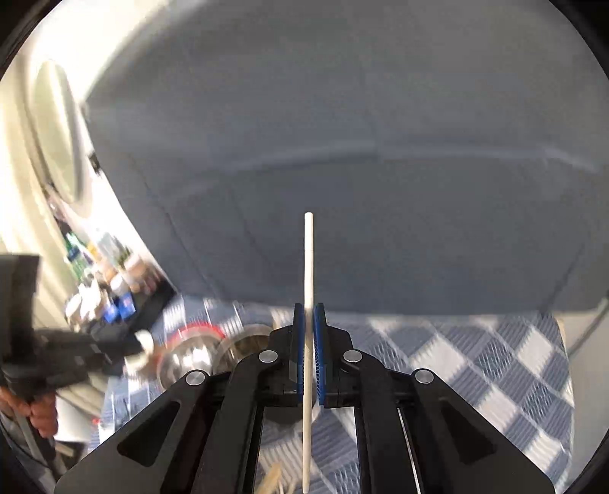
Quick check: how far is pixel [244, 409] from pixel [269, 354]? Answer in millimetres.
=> That's roughly 27 mm.
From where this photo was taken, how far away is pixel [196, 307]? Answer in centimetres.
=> About 57.7 cm.
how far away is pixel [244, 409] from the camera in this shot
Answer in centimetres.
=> The depth is 5.2 cm.
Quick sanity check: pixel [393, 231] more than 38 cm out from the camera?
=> No.
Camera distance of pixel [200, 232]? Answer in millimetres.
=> Estimated at 409 mm.
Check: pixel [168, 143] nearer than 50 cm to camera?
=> Yes.
